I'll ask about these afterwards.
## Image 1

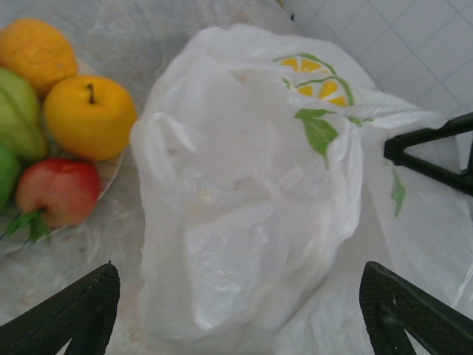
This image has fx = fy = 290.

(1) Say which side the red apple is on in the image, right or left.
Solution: Left.
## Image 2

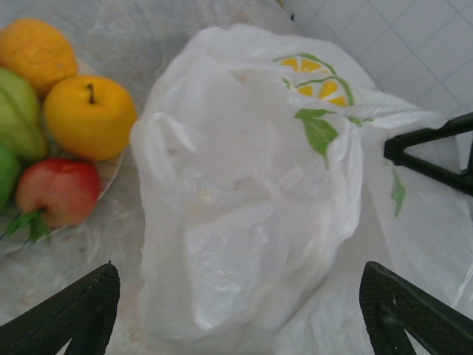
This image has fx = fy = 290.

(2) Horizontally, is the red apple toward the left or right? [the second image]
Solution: Left.
